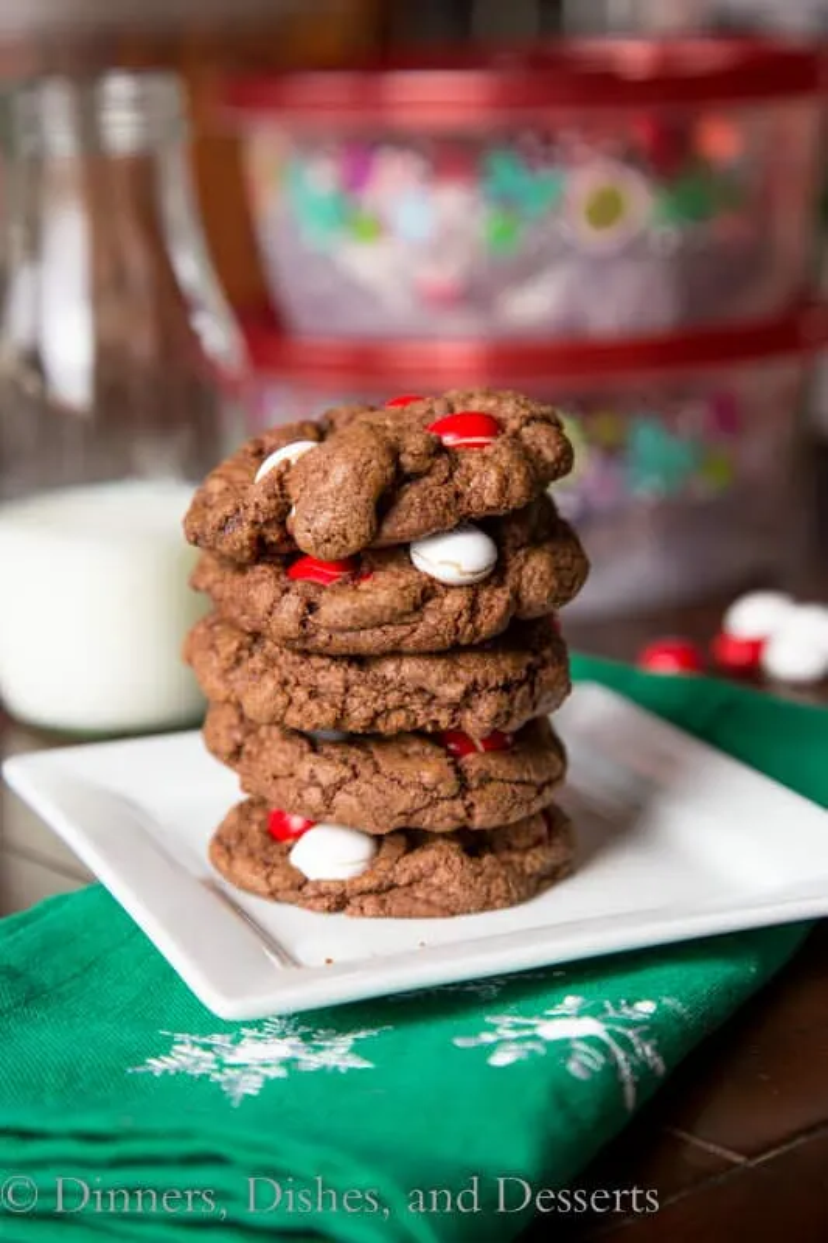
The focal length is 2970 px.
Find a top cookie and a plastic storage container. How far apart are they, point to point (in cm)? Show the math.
Top cookie: pixel (378, 476), depth ~ 52.4 cm
Plastic storage container: pixel (535, 190), depth ~ 79.1 cm
Gap across the image ~ 9.7 cm
Depth gap = 79.1 - 52.4 = 26.7 cm
Total distance = sqrt(gap across the image**2 + depth gap**2) = sqrt(9.7**2 + 26.7**2) = 28.4 cm
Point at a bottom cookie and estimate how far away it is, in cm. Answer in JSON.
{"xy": [403, 867], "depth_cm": 55.1}
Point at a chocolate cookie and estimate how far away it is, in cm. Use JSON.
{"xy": [403, 591], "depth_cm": 52.9}
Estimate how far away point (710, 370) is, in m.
0.82
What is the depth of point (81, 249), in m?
0.76
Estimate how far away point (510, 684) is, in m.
0.55
